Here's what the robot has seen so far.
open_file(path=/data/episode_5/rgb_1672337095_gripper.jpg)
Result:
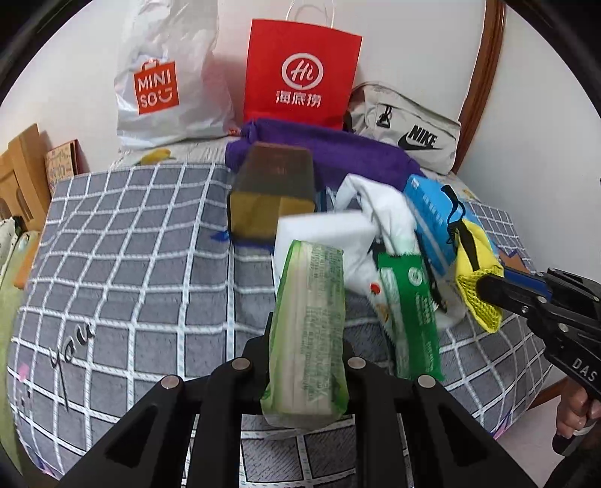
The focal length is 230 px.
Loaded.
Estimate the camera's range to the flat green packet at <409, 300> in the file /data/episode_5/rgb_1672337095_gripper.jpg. 17.4 cm.
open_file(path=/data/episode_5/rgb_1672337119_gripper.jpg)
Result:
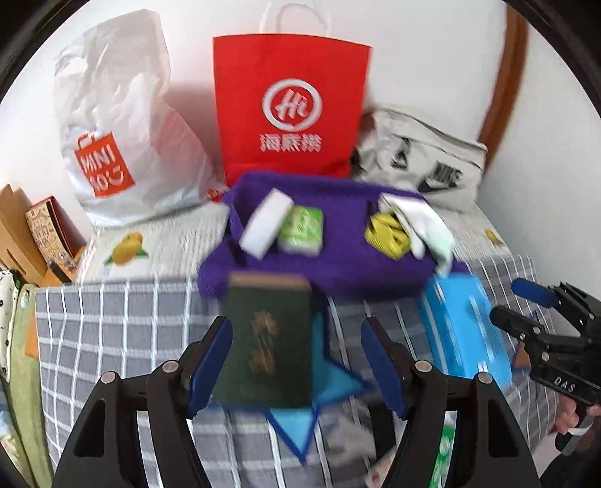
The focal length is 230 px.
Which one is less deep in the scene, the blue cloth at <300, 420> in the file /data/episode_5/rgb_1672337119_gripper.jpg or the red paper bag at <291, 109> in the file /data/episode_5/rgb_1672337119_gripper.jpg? The blue cloth is nearer the lens.
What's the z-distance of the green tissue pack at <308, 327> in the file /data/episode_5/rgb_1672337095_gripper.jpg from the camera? Roughly 7.2 cm from the viewpoint.
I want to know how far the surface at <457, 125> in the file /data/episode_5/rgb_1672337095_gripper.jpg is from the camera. Approximately 45.9 cm.
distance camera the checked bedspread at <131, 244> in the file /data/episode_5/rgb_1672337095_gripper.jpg Maybe 20.1 cm.
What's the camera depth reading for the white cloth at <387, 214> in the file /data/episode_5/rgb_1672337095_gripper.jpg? I'd estimate 21.8 cm.
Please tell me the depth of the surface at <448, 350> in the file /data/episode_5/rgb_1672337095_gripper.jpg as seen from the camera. Around 18.0 cm.
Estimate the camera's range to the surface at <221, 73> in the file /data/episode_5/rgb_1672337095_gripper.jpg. The camera is 32.3 cm from the surface at <221, 73> in the file /data/episode_5/rgb_1672337095_gripper.jpg.
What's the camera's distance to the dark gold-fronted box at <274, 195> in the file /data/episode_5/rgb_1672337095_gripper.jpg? Approximately 18.9 cm.
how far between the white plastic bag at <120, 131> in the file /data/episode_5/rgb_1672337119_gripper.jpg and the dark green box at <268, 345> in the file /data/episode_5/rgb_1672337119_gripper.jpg 29.1 cm or so.
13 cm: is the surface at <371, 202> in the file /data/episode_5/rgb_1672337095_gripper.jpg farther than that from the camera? Yes
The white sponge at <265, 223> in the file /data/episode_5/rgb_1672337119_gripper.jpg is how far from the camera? 25.5 cm.
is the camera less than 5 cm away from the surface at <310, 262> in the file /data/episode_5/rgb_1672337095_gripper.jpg No
